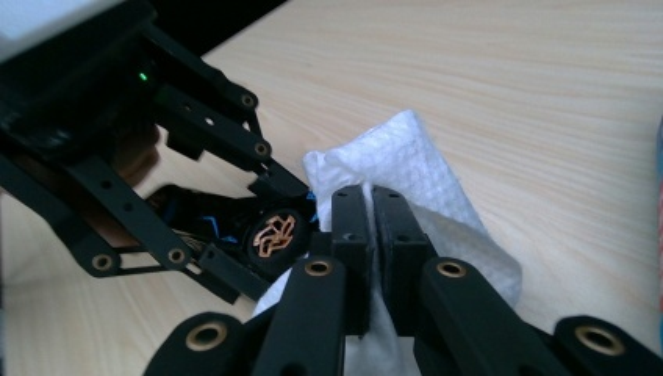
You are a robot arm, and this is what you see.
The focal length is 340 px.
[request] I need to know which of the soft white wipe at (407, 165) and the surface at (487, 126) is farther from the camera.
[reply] surface at (487, 126)
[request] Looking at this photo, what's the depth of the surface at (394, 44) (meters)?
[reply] 0.346
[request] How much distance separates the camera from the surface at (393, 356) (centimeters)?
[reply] 7.6
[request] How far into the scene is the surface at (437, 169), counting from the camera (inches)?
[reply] 4.7
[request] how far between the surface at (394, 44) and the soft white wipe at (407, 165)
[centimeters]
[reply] 26.8
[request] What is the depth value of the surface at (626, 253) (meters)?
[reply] 0.147
